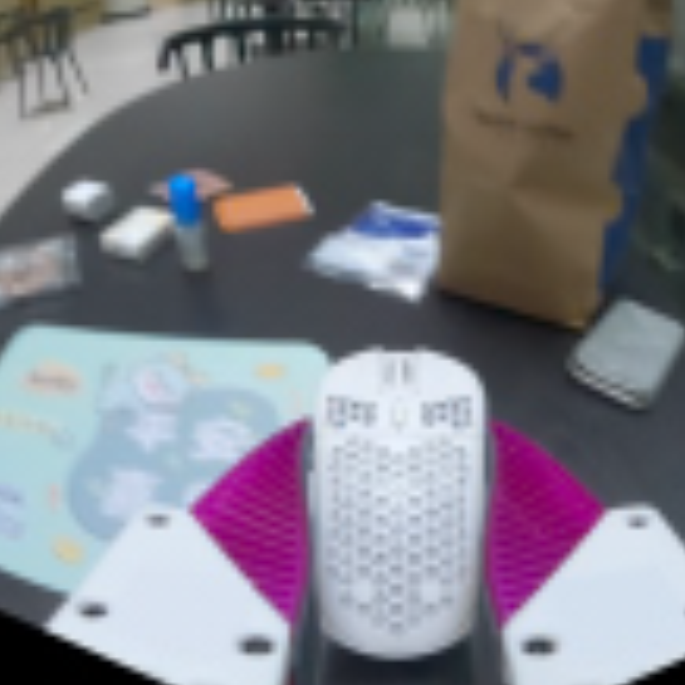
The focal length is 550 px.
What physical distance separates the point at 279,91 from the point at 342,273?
0.630 metres

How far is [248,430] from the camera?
33.6 centimetres

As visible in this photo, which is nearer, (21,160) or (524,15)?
(524,15)

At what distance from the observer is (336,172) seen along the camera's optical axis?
0.630 meters

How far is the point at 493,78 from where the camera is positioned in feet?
1.083

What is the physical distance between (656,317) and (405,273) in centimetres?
21.2

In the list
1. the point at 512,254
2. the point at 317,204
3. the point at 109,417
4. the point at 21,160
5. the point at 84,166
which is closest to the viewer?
the point at 109,417

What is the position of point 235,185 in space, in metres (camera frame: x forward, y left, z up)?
(0.610, 0.126, 0.177)

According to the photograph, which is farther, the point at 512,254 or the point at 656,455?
the point at 512,254

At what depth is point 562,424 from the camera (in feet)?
1.067

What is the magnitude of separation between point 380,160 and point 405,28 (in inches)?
138.19

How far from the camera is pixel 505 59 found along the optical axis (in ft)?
1.040

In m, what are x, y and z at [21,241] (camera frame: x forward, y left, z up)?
(0.525, 0.356, 0.091)

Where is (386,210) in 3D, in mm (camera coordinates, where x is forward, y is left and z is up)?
(550, -44, 134)

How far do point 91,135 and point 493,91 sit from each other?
715 millimetres

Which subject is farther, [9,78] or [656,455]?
[9,78]

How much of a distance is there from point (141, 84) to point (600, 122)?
4.489 metres

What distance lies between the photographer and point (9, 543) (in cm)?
25.8

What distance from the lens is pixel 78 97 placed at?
3.819 metres

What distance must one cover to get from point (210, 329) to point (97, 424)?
0.118 metres

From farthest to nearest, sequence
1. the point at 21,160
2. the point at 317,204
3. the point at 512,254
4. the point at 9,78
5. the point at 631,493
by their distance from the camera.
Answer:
1. the point at 9,78
2. the point at 21,160
3. the point at 317,204
4. the point at 512,254
5. the point at 631,493

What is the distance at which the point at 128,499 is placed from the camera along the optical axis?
292mm

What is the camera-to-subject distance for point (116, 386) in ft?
1.194
